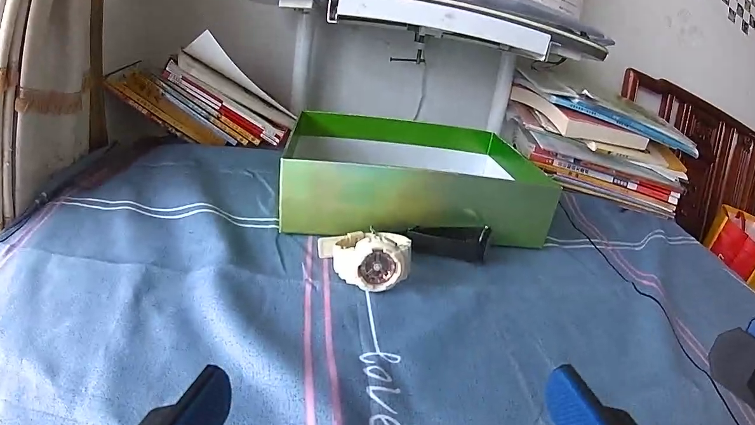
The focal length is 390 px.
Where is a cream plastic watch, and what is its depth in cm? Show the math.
Location: (374, 262)
Edge pixels: (333, 262), (410, 262)
Span in pixels = 410 − 333 = 77 px
Real span ≈ 5.9 cm
Distance = focal length × real span ÷ span in pixels = 390 × 5.9 ÷ 77 = 29.9 cm
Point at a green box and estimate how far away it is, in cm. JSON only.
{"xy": [349, 173], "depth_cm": 32.8}
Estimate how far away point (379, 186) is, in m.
0.338
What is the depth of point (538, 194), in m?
0.361
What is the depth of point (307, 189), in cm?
33.2
